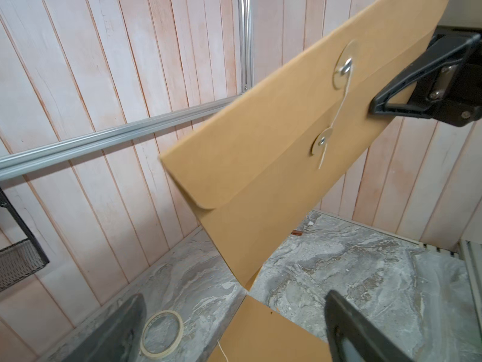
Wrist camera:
- The brown paper file bag at pixel [248, 176] closer than 12 centimeters to the fingertips? True or false?
= true
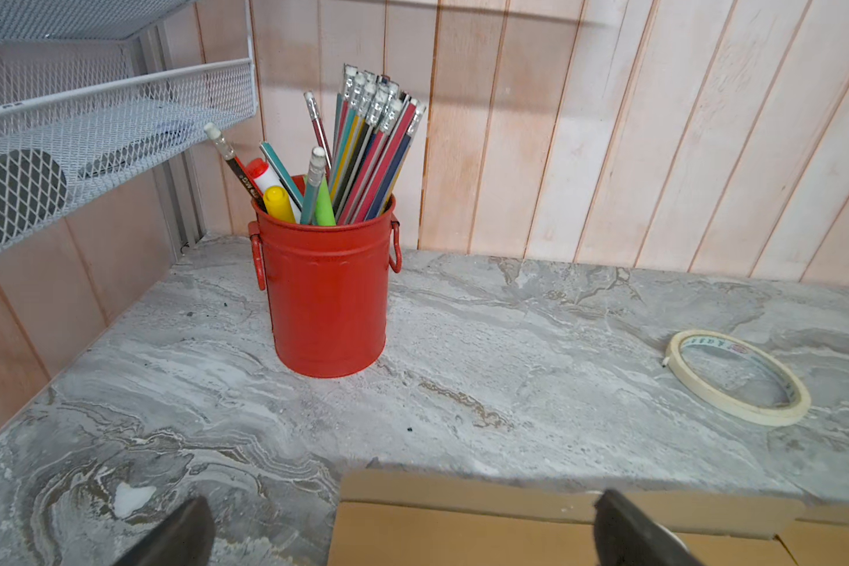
- The tape roll at pixel [774, 416] closer than 80 centimeters to the fingertips? True or false?
= true
